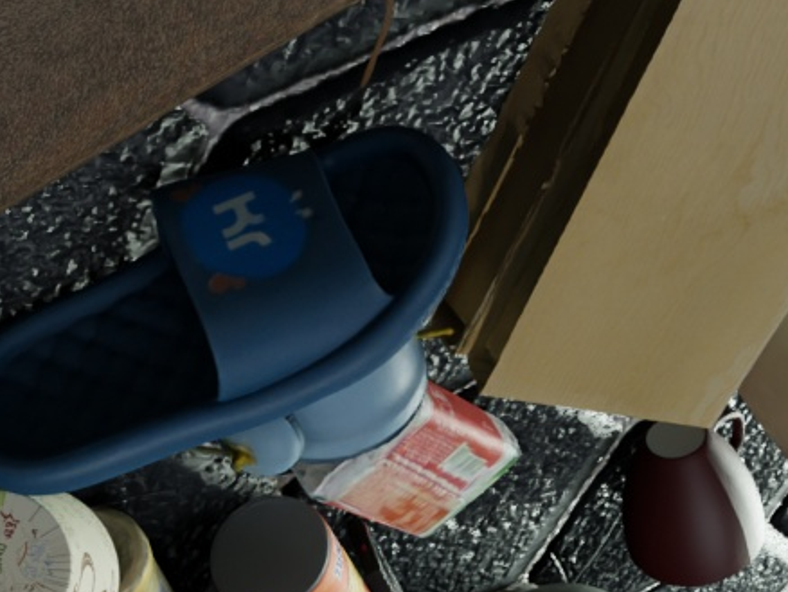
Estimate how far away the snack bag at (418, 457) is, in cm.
83.6
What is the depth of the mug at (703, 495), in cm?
100.9
